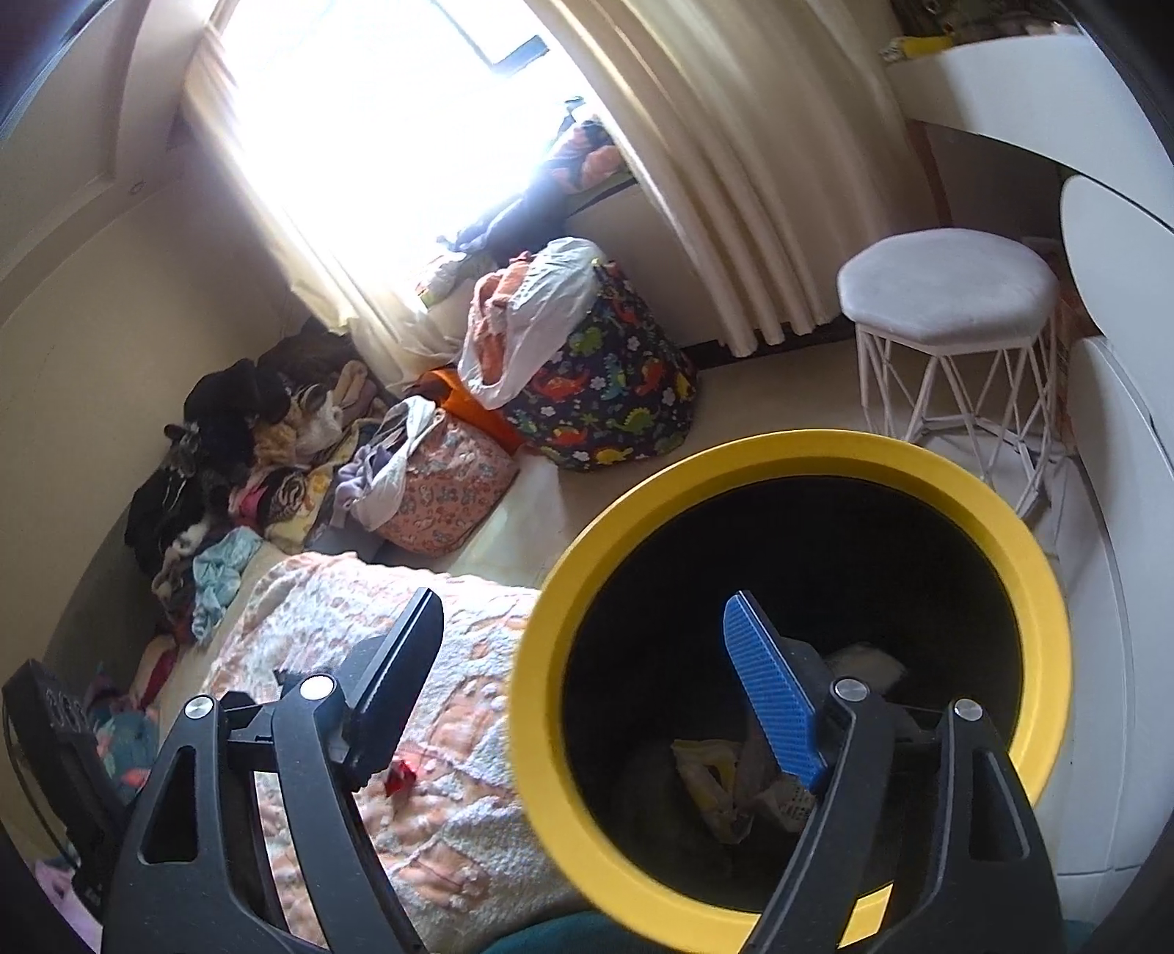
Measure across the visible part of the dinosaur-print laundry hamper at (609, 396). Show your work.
True size ≈ 49.3 cm
Endpoints: (564, 467), (656, 325)
Size in pixels = √((656 - 564)² + (467 - 325)²) = 169 px
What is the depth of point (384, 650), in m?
0.091
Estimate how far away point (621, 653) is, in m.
0.253
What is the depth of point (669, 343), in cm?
123.3
